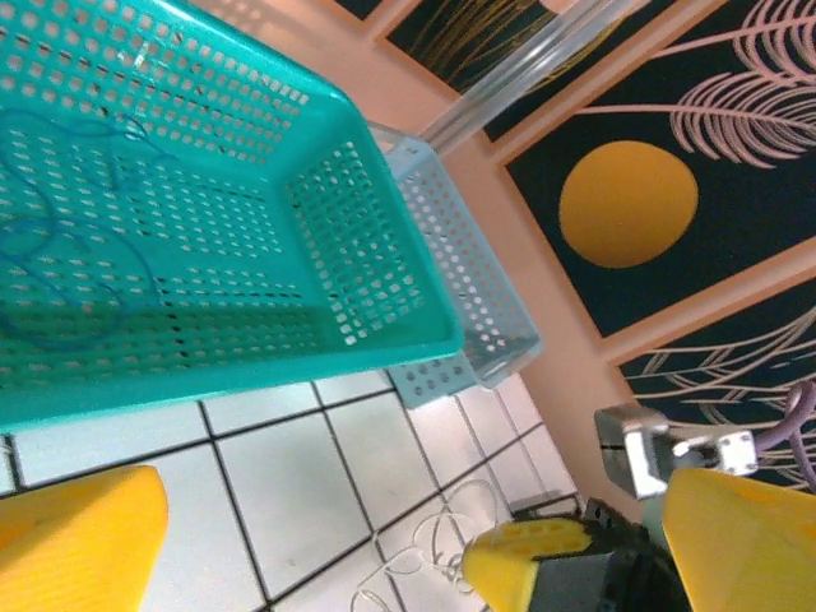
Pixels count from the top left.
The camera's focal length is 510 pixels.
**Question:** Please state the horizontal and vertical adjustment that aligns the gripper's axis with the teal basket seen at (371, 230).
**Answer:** It's 1.3 in left and 2.3 in down in the gripper's frame.

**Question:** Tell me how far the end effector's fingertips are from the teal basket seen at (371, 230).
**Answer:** That's about 13.9 in.

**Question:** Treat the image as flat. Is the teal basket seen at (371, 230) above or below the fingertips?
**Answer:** The teal basket seen at (371, 230) appears above the fingertips in the image.

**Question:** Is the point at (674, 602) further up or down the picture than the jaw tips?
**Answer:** The point at (674, 602) is further down in the picture.

